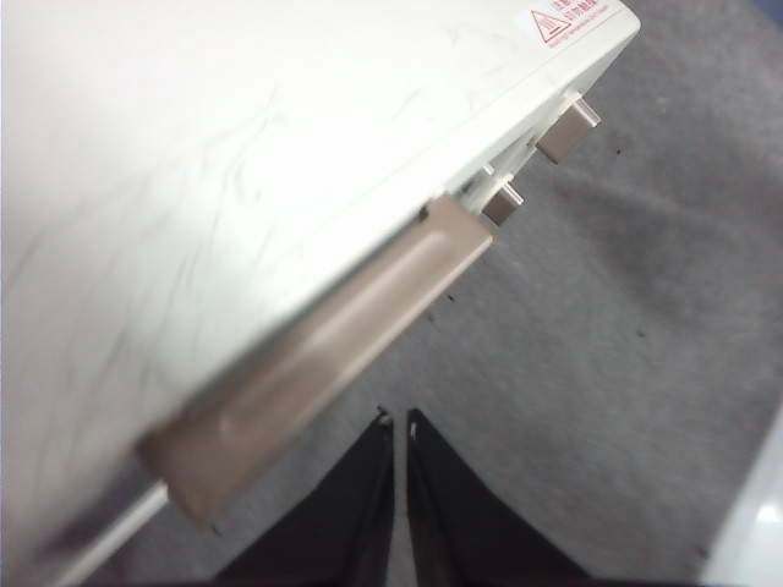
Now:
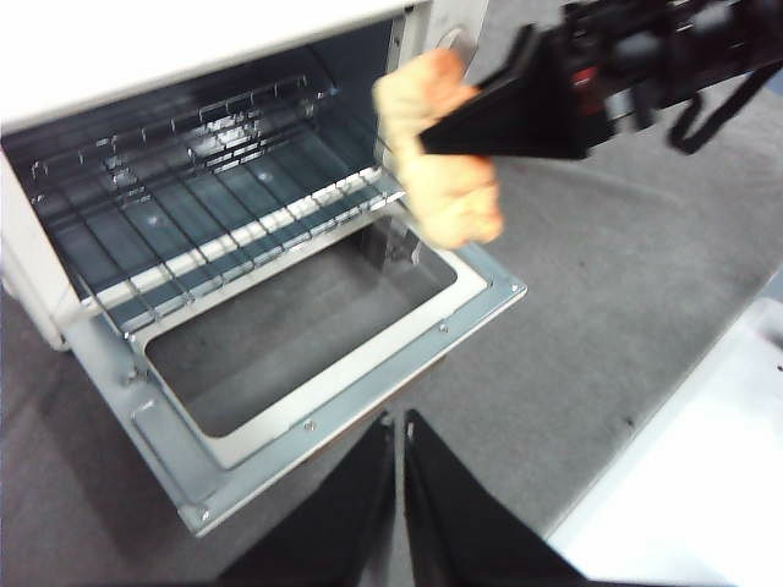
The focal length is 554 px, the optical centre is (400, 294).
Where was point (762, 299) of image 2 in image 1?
out of view
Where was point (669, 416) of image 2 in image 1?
[737, 532]
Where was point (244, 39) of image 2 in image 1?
[320, 269]
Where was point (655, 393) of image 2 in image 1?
[722, 504]
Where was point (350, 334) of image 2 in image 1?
hidden
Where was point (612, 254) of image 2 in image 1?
[671, 317]
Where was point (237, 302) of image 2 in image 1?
hidden
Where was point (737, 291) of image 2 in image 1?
out of view
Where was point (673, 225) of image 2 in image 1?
[729, 266]
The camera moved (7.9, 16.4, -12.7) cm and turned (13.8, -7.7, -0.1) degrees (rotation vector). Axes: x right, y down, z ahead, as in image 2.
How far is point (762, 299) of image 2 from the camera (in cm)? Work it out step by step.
Same point in image 1: out of view, so can't triangulate
Depth ≈ 54.0 cm
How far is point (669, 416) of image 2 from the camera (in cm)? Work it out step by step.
Same point in image 1: (737, 532)
Lens distortion: small
Corrected for the turn = (737, 532) rotated by (-13.8, 7.7, 0.1) degrees = (917, 754)
Disparity in y = 754 - 416 = 338 px
Pixels from centre = 754 - 294 = 460 px
Depth = (focal length · move down - pixels from centre · move ahead) / disparity = (554 · 16.4 - 460 · (-12.7)) / 338 = (9085.6 - (-5842)) / 338 = 14927.6 / 338 = 44.2 cm
